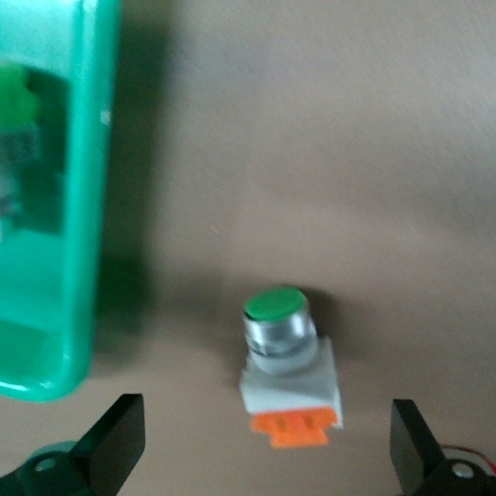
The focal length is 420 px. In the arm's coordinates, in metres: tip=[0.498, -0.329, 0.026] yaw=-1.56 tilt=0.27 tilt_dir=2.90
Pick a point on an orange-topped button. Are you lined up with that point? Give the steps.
Orange-topped button: pixel (295, 428)
Going straight down, the gripper lands at: (270, 412)
Gap right in the picture ≈ 0.010 m
Gap up in the picture ≈ -0.008 m
Picture right, in the arm's axes = (cos(yaw), sin(yaw)) = (cos(-1.56), sin(-1.56)) = (0.011, -1.000)
Picture up, in the arm's axes = (-sin(yaw), cos(yaw)) = (1.000, 0.011)
Move = gap right × picture right + gap up × picture up = 0.010 × (0.011, -1.000) + (-0.008) × (1.000, 0.011) = (-0.008, -0.010) m
Target = tip + move = (0.498, -0.329) + (-0.008, -0.010) = (0.490, -0.339) m
Distance to move = √((-0.008)² + (-0.010)²) = 0.013 m
Lined up (within 0.02 m)? 0.013 < 0.02, so yes
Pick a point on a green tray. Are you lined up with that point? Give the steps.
Green tray: pixel (17, 292)
Going straight down, the gripper lands at: (270, 412)
Gap right in the picture ≈ -0.117 m
Gap up in the picture ≈ 0.040 m
Picture right, in the arm's axes = (cos(yaw), sin(yaw)) = (cos(-1.56), sin(-1.56)) = (0.011, -1.000)
Picture up, in the arm's axes = (-sin(yaw), cos(yaw)) = (1.000, 0.011)
Move = gap right × picture right + gap up × picture up = -0.117 × (0.011, -1.000) + 0.040 × (1.000, 0.011) = (0.039, 0.117) m
Target = tip + move = (0.498, -0.329) + (0.039, 0.117) = (0.537, -0.212) m
Distance to move = √(0.039² + 0.117²) = 0.123 m
Lined up (within 0.02 m)? 0.123 ≥ 0.02, so no
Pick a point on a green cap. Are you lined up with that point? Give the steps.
Green cap: pixel (275, 303)
Going straight down, the gripper lands at: (270, 412)
Gap right in the picture ≈ 0.002 m
Gap up in the picture ≈ 0.044 m
Picture right, in the arm's axes = (cos(yaw), sin(yaw)) = (cos(-1.56), sin(-1.56)) = (0.011, -1.000)
Picture up, in the arm's axes = (-sin(yaw), cos(yaw)) = (1.000, 0.011)
Move = gap right × picture right + gap up × picture up = 0.002 × (0.011, -1.000) + 0.044 × (1.000, 0.011) = (0.044, -0.002) m
Target = tip + move = (0.498, -0.329) + (0.044, -0.002) = (0.542, -0.331) m
Distance to move = √(0.044² + (-0.002)²) = 0.044 m
Lined up (within 0.02 m)? 0.044 ≥ 0.02, so no
